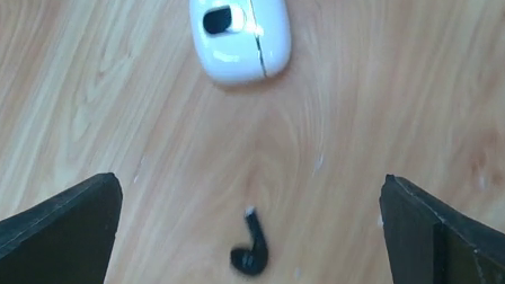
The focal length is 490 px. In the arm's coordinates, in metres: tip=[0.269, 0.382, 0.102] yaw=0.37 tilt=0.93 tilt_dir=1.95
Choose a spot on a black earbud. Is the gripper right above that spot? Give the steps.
Black earbud: at (247, 257)
Spot straight below the gripper: (256, 180)
Error right in the image ≈ -0.004 m
Error up in the image ≈ -0.036 m
Image right, in the arm's axes = (cos(yaw), sin(yaw)) = (cos(0.37), sin(0.37)) = (0.932, 0.362)
Image up, in the arm's axes = (-sin(yaw), cos(yaw)) = (-0.362, 0.932)
Move = error right · image right + error up · image up = -0.004 · (0.932, 0.362) + (-0.036) · (-0.362, 0.932) = (0.009, -0.035) m
Target = tip + move = (0.269, 0.382) + (0.009, -0.035) = (0.278, 0.347) m
Length of the move = √(0.009² + (-0.035)²) = 0.036 m
Lined up (within 0.02 m)? 0.036 ≥ 0.02, so no
